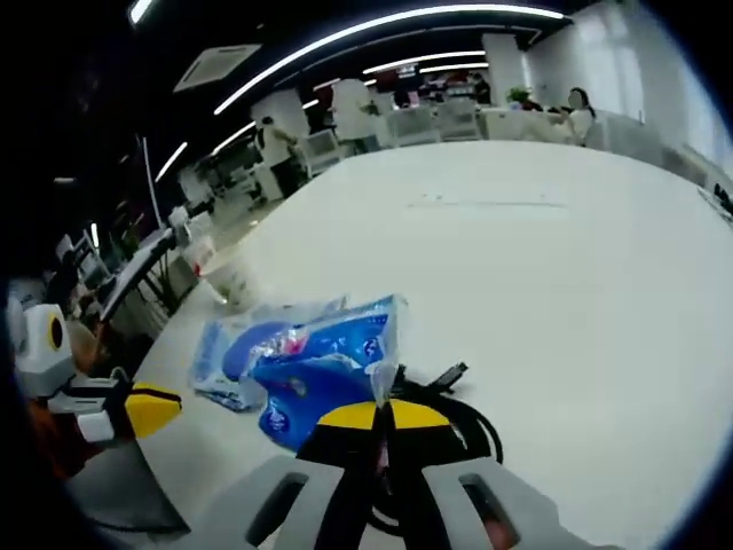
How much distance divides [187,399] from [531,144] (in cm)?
113.8

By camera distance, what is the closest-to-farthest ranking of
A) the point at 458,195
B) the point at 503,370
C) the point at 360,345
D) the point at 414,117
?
the point at 360,345 < the point at 503,370 < the point at 458,195 < the point at 414,117

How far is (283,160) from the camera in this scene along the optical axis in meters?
2.744

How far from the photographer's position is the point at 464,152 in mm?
664

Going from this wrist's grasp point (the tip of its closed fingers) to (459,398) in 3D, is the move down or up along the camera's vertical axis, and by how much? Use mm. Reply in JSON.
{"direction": "down", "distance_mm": 30}

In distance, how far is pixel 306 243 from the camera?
0.429 metres

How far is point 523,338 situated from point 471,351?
50mm

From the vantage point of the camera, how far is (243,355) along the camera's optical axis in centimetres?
24.1

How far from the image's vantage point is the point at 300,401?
14.8 centimetres

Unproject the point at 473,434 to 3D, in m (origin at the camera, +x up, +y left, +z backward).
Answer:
(-0.100, -0.065, -0.132)

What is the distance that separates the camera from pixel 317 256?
0.380 metres

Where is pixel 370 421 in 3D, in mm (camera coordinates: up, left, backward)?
(-54, 3, -86)

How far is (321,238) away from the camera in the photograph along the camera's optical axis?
42.7 centimetres

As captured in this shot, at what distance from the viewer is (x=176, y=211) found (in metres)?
0.265

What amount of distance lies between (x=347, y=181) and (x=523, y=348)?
66.7 centimetres

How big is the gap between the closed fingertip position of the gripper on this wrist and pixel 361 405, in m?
0.034

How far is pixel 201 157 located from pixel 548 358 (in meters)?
5.141

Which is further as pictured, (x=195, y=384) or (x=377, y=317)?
(x=195, y=384)

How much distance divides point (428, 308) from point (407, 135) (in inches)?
102.69

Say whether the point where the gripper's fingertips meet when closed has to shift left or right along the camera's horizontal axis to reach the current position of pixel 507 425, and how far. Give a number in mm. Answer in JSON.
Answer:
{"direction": "right", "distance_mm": 82}

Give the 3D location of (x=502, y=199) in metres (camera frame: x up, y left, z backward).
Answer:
(0.152, -0.220, -0.369)

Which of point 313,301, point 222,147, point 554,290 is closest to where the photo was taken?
point 554,290

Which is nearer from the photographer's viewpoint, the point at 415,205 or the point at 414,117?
the point at 415,205

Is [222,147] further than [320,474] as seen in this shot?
Yes

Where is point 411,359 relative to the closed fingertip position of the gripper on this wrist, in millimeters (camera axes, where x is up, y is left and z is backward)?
(-8, -19, -75)

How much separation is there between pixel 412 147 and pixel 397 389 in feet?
3.229

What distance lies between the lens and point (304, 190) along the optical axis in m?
0.766
